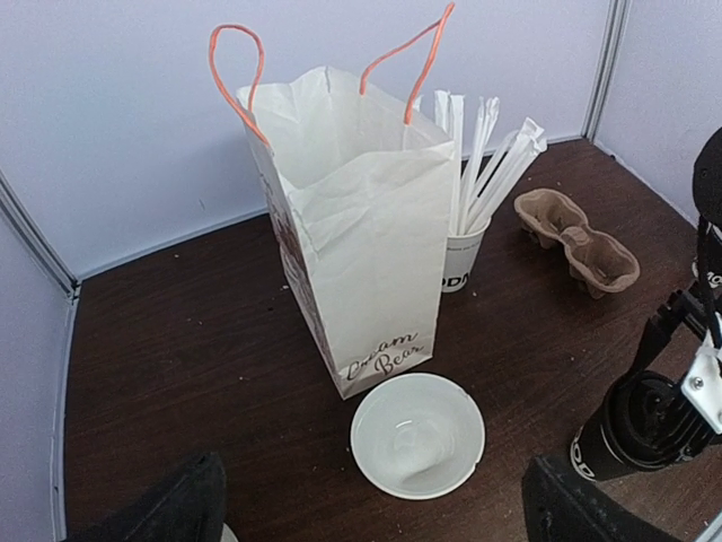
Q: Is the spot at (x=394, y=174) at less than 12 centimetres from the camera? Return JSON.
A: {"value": false}
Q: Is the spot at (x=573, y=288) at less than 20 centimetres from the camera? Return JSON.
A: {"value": false}
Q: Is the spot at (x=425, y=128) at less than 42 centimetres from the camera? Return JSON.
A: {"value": true}
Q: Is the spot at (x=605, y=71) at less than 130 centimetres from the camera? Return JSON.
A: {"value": true}
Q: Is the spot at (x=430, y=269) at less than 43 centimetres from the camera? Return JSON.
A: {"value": true}
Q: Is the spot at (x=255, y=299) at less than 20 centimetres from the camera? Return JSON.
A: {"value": false}
